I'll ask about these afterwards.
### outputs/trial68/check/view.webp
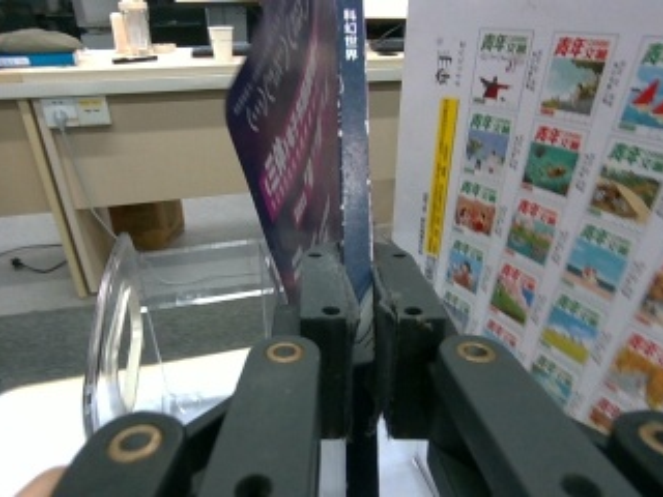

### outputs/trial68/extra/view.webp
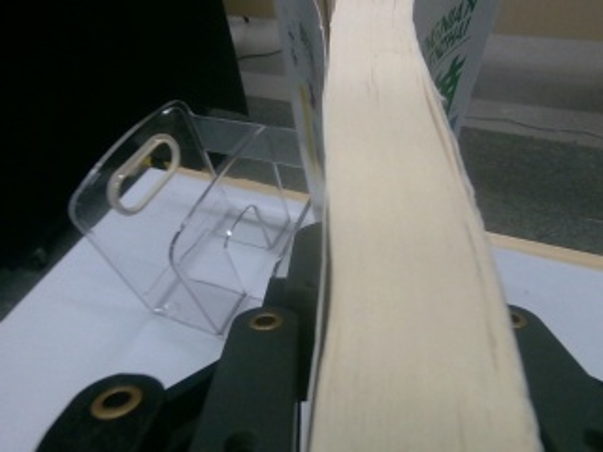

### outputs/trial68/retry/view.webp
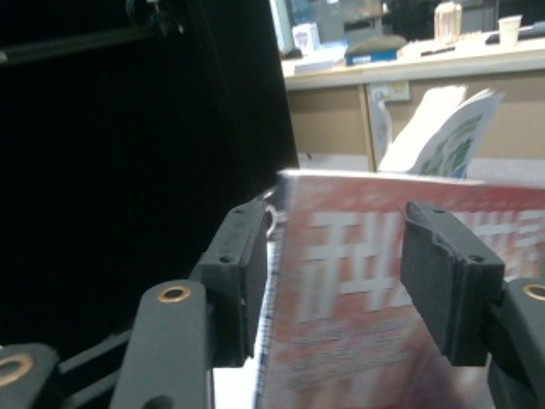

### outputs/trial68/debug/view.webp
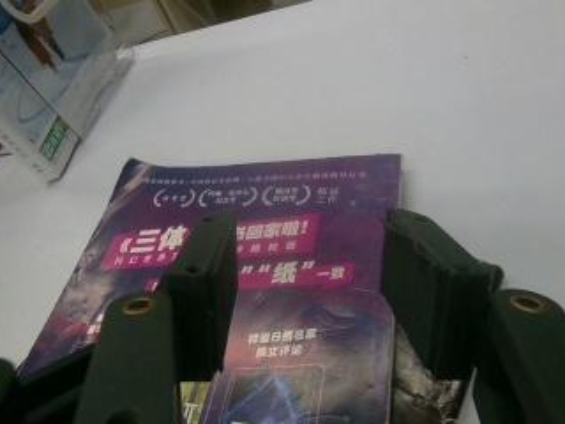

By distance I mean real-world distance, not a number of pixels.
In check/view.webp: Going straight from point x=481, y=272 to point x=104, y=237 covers 170.1 centimetres.
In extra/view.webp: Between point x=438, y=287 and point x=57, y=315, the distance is 43.8 centimetres.
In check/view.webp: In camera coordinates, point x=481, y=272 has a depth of 25.3 centimetres.
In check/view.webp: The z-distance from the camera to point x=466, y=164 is 24.0 centimetres.
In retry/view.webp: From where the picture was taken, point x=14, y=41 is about 105.6 centimetres away.
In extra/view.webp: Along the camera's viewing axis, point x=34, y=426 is 34.1 centimetres out.
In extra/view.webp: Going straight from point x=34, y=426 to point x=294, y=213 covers 29.1 centimetres.
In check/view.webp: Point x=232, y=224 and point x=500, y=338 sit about 191.3 centimetres from each other.
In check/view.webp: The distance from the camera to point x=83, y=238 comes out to 148.0 centimetres.
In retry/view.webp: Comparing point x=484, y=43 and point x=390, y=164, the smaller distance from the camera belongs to point x=390, y=164.
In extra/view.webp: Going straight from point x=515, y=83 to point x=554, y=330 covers 168.4 centimetres.
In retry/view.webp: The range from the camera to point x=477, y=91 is 135.3 centimetres.
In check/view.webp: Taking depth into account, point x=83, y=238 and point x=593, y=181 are 159.6 centimetres apart.
